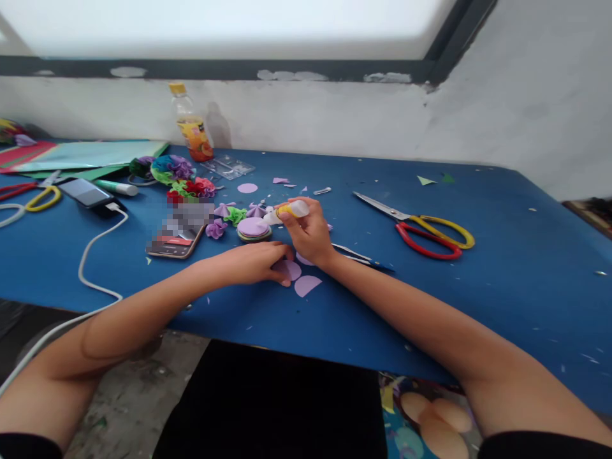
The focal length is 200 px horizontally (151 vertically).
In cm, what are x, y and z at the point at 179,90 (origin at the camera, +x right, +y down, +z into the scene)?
(-25.7, -37.8, 36.9)

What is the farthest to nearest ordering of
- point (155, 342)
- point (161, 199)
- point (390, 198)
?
point (155, 342), point (390, 198), point (161, 199)

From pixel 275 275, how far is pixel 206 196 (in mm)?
273

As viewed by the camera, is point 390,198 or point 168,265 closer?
point 168,265

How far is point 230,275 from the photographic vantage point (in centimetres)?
21.2

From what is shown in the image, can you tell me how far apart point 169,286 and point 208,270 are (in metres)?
0.049

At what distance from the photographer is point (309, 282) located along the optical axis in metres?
0.306

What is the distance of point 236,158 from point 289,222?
0.398 metres

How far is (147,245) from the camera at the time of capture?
299 millimetres

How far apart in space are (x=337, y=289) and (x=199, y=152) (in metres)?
0.526

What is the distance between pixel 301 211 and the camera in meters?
0.274

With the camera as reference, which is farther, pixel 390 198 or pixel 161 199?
pixel 390 198

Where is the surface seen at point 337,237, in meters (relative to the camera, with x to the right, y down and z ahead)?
(0.053, 0.018, 0.377)

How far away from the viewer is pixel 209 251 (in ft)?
1.056

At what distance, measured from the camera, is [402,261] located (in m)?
0.354

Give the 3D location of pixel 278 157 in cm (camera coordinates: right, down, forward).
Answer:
(-7.8, -26.8, 55.8)

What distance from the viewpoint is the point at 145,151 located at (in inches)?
19.69

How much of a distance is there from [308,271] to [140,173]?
0.459 metres

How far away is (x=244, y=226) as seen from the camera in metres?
0.325

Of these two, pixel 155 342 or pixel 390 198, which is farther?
pixel 155 342

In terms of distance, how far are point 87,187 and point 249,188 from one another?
329 mm

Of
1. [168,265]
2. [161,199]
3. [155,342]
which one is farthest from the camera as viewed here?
[155,342]

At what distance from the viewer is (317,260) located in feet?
0.956
